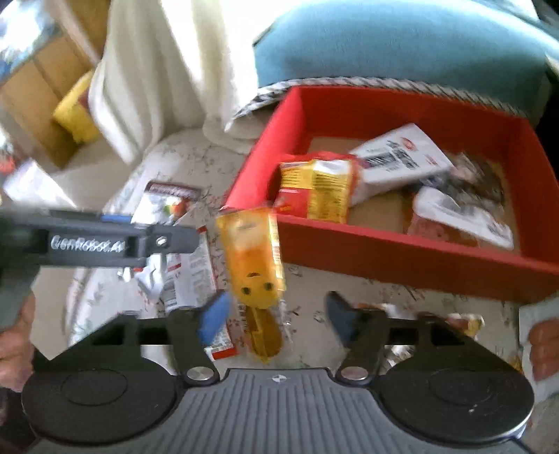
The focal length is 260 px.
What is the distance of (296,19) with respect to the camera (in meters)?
0.213

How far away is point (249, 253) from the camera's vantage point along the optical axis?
132 mm

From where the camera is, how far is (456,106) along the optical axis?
201 millimetres

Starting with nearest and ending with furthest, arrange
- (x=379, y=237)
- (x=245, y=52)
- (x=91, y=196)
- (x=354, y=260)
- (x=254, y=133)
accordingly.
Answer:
(x=379, y=237)
(x=354, y=260)
(x=245, y=52)
(x=254, y=133)
(x=91, y=196)

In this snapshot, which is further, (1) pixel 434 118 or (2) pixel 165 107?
(2) pixel 165 107

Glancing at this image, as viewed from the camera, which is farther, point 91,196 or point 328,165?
point 91,196

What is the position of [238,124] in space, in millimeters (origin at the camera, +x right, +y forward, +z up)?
(-48, 297, 135)

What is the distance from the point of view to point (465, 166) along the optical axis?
20.0 centimetres

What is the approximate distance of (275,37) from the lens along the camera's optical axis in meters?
0.225

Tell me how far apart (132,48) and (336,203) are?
347 millimetres

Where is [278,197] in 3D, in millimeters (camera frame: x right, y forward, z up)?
(1, 224, 32)

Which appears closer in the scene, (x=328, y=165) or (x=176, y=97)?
(x=328, y=165)

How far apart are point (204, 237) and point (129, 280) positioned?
0.340 feet

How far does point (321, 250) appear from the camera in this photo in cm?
18.2

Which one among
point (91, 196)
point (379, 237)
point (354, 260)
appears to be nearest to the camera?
point (379, 237)

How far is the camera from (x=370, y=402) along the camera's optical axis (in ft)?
0.144

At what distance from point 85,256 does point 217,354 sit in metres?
0.143

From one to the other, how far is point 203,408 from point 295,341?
15.6 cm

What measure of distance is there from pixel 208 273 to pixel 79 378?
0.195 meters

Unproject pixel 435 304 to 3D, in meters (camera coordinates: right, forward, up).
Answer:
(0.125, 0.174, -0.054)

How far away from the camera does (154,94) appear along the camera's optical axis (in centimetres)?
31.5

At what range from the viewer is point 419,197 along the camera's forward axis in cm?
17.1

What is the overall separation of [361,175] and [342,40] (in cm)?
14.8
